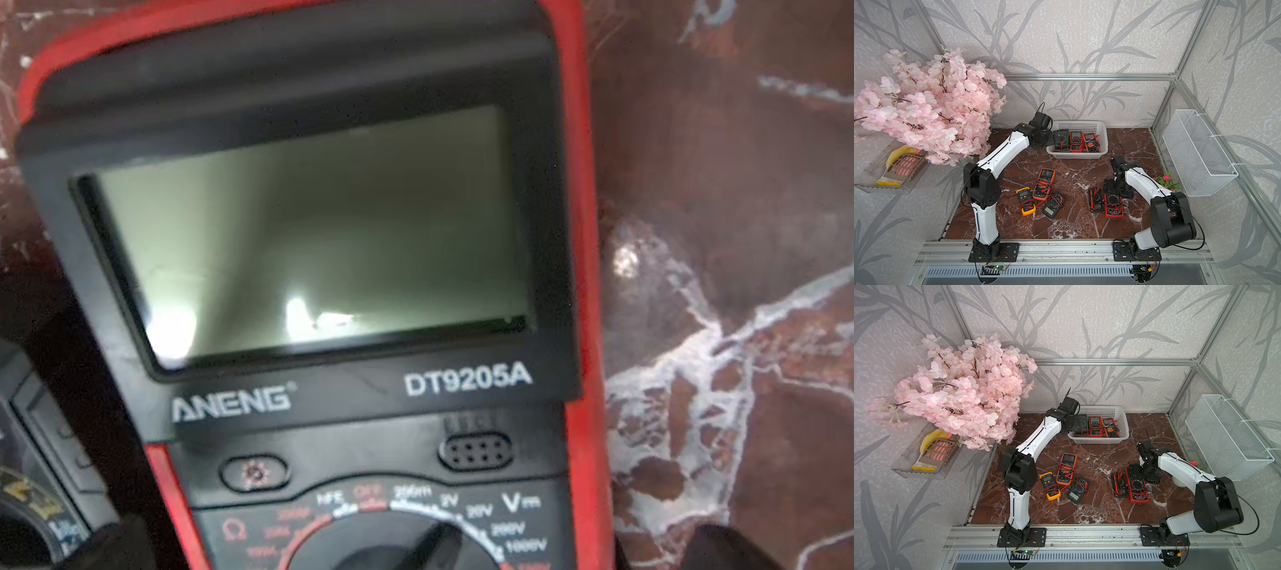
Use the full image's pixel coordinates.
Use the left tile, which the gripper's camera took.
Operator: In the gripper's frame of reference, is the red multimeter at x=321, y=282 up or down from the jaws' axis, and how much in inches? Digits only. Positive means down.
Robot: -1.6
Operator: how far is the red multimeter at x=321, y=282 off the gripper centerline, left or right in inches? Digits only. Positive means right.
Robot: -0.6
Operator: Along the tool's pointing axis, how far past the tip is the red multimeter at x=321, y=282 in inches? Digits only.
Robot: 0.5
